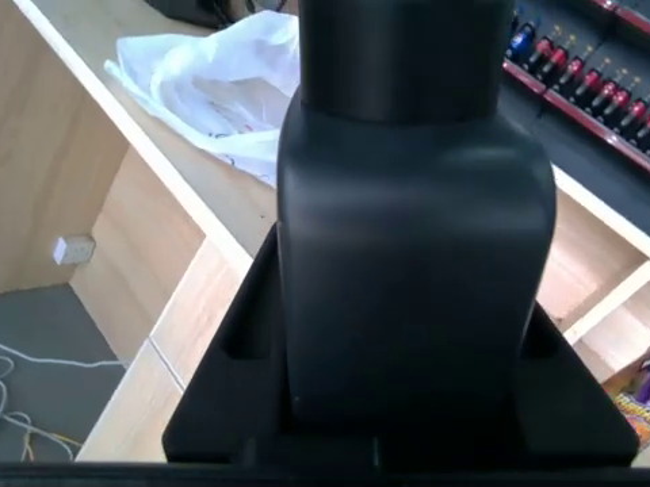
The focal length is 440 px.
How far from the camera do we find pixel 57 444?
1060 mm

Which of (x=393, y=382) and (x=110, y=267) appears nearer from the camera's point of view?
(x=393, y=382)

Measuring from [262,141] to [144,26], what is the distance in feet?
1.312

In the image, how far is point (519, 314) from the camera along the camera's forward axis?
0.062 meters

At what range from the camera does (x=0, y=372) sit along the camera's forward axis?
3.703 feet

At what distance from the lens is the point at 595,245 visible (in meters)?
0.633

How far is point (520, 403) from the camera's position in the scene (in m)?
0.071

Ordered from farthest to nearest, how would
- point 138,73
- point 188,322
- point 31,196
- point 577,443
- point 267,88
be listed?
point 31,196 → point 267,88 → point 138,73 → point 188,322 → point 577,443

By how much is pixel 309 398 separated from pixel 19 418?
129.3 centimetres

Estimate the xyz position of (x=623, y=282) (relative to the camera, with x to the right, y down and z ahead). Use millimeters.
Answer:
(374, 48, 534)

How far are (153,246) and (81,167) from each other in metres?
0.272

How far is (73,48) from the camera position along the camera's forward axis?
1.482ft

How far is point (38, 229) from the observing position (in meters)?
1.193

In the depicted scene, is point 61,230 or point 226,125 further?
point 61,230

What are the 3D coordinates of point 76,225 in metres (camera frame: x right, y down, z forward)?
(-0.698, -0.052, 1.258)

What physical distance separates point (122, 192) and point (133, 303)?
0.331 m

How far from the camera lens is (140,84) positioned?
0.441 meters

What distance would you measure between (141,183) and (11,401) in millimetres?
629

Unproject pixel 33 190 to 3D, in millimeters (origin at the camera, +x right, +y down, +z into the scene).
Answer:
(-719, -132, 1104)

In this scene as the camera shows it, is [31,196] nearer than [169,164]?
No

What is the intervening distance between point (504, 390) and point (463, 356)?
0.035ft

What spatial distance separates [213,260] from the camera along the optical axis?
0.352 meters

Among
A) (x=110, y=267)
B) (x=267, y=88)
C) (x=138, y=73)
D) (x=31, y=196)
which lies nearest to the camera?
(x=138, y=73)
